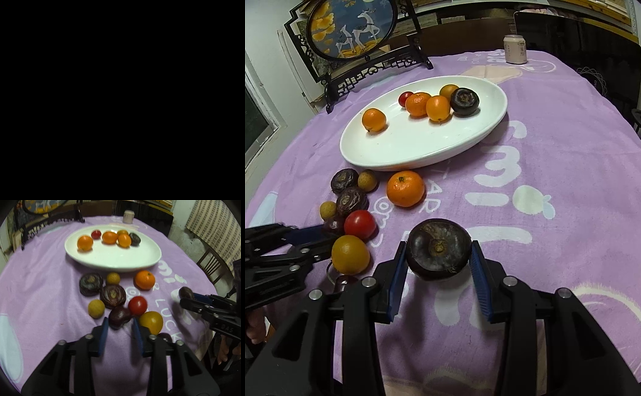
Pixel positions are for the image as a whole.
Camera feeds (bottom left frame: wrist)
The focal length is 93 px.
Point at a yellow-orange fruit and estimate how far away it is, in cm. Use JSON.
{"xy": [151, 322], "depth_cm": 10.7}
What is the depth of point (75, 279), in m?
0.154
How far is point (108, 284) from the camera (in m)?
0.145
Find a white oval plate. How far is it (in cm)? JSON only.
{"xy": [114, 258], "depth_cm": 20.2}
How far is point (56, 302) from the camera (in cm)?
12.6
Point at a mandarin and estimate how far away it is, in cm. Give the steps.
Position in the image: (144, 280)
Edge pixels: (136, 274), (153, 286)
Size in pixels = sqrt((153 - 136)^2 + (286 - 274)^2) = 21 px
Physical size ≈ 3.8 cm
Depth = focal length * physical size / size in pixels = 93 * 3.8 / 21 = 16.8 cm
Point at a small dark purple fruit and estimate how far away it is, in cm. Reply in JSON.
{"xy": [119, 316], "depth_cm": 11.3}
